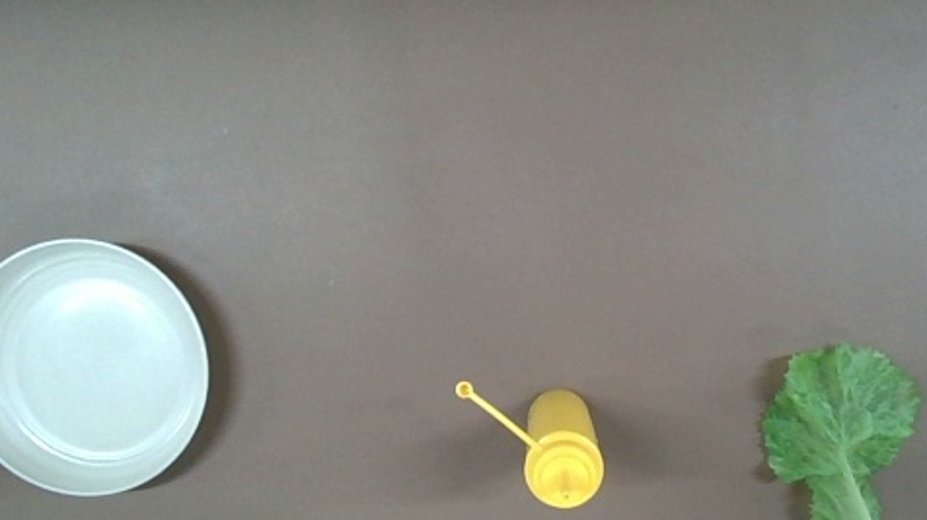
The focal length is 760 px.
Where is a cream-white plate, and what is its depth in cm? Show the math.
Position in the image: (78, 357)
Edges: (80, 240), (80, 493)
Size in pixels = 493 − 240 = 253 px
Physical size ≈ 19.7 cm
Depth = focal length × physical size / size in pixels = 760 × 19.7 / 253 = 59.2 cm
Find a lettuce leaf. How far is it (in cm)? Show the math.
Position in the image: (840, 419)
Edges: (765, 442), (890, 461)
Size in pixels = √((890 − 765)² + (461 − 442)²) = 126 px
Physical size ≈ 9.5 cm
Depth = focal length × physical size / size in pixels = 760 × 9.5 / 126 = 57.3 cm
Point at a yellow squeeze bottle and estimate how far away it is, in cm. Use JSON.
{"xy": [563, 470], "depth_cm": 44.2}
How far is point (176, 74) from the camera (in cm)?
57.5
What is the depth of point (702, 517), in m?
0.596
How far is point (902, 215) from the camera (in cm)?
57.3
